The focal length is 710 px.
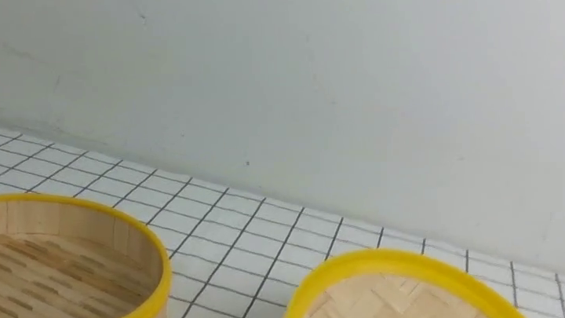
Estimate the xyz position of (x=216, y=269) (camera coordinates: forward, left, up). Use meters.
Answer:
(0.681, 0.063, -0.107)

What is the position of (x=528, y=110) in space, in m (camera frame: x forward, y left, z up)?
(0.723, -0.239, 0.047)

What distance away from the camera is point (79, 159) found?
869 mm

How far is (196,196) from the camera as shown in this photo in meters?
0.82

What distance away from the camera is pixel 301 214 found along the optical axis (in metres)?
0.82

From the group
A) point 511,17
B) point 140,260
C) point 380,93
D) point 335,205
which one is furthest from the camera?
point 335,205

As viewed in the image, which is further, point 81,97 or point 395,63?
point 81,97

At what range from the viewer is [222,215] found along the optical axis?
0.79 m

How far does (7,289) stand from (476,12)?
1.610 ft

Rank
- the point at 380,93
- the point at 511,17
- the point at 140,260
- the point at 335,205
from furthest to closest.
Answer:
the point at 335,205 > the point at 380,93 > the point at 511,17 > the point at 140,260

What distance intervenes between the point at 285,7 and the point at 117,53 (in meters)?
0.21

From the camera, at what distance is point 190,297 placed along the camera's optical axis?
24.85 inches

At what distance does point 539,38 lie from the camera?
694 millimetres

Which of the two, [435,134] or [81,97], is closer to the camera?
[435,134]

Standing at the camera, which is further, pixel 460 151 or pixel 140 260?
pixel 460 151

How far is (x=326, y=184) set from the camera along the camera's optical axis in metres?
0.81

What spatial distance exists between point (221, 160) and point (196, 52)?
0.13m

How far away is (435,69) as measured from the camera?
28.77 inches

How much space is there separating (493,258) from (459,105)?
18.0 centimetres

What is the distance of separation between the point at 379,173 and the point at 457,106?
11.1cm

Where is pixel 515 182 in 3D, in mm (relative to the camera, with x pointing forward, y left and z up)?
(756, -239, -25)

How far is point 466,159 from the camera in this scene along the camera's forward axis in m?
0.76

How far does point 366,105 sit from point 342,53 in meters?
0.06
